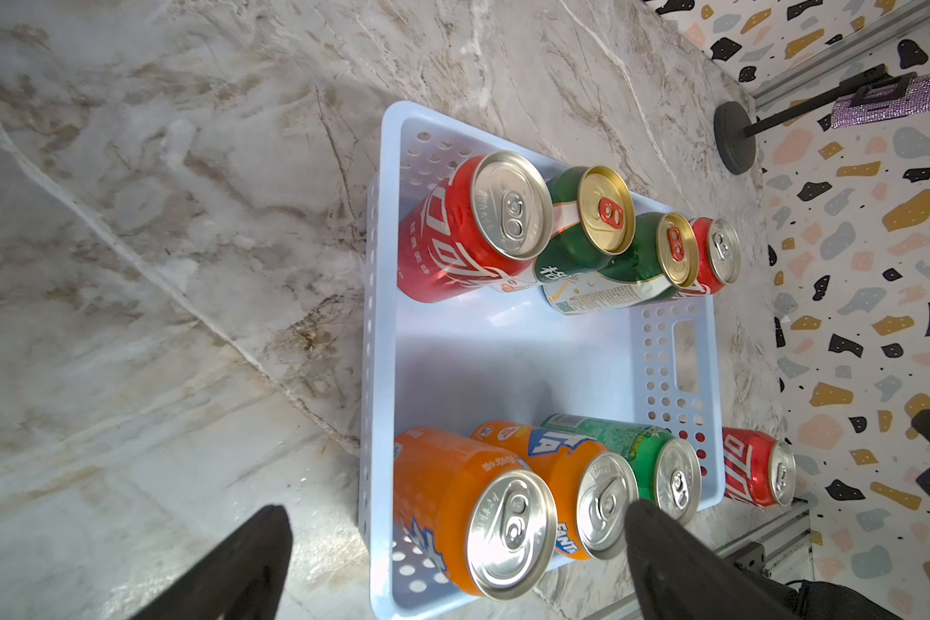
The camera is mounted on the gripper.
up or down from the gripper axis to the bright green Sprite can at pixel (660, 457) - Down.
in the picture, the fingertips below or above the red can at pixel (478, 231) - Below.
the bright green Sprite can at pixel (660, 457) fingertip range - 0.187 m.
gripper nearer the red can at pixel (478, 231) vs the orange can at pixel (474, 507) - The orange can.
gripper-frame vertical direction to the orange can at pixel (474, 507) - Down.
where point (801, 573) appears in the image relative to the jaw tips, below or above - Below.
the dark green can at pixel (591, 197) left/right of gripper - Right.
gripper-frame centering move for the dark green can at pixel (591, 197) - Right 0.083 m / up 0.056 m.
